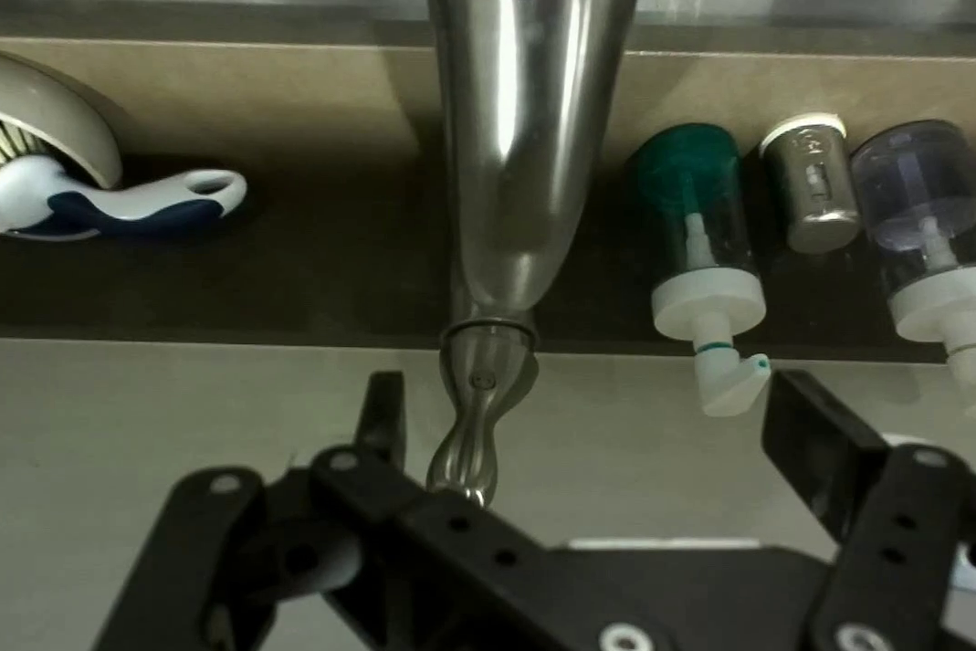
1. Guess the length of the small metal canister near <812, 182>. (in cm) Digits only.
7.9
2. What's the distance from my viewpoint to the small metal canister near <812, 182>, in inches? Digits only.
14.5
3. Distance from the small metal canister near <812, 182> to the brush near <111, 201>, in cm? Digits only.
39.7
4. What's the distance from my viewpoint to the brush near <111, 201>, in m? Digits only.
0.390
